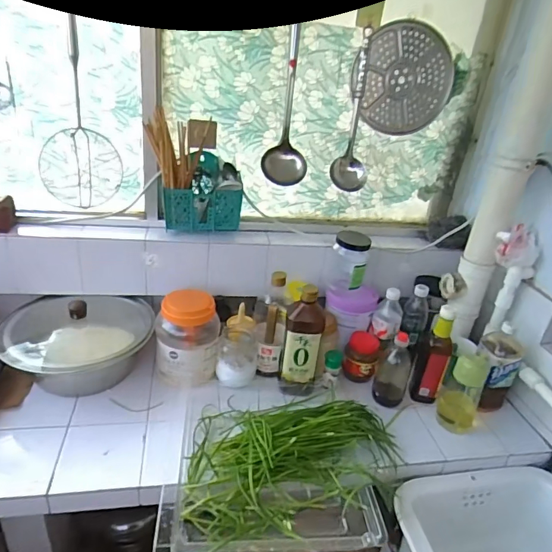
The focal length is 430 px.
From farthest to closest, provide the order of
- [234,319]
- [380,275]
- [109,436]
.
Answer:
[380,275], [234,319], [109,436]

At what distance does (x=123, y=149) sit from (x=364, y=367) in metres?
0.767

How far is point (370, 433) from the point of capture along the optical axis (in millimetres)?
862

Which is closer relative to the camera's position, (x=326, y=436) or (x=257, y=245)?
(x=326, y=436)

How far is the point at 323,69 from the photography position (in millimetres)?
1010

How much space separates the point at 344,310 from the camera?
1084 millimetres

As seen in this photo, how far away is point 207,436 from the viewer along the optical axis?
859mm

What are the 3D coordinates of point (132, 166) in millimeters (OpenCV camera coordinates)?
(-339, -260, 1020)

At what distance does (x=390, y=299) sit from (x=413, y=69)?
55.4cm

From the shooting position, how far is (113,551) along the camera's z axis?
1183mm

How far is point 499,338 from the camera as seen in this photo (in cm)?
100.7

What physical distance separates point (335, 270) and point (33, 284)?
0.732 meters

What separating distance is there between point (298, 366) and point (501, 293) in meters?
0.528

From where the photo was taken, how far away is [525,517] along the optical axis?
0.910 meters

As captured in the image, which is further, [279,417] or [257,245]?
[257,245]

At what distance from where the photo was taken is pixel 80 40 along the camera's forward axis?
88.3 cm

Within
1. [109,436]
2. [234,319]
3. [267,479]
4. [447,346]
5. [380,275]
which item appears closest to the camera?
[267,479]

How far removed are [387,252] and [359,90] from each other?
432 mm

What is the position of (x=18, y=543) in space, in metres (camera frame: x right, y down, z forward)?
(-0.647, 0.674, 1.082)

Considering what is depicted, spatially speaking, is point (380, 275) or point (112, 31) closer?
point (112, 31)

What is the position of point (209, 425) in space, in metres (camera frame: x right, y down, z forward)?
(-0.137, 0.305, 0.881)

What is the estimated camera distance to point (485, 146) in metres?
1.151

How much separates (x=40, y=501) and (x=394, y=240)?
3.267 feet
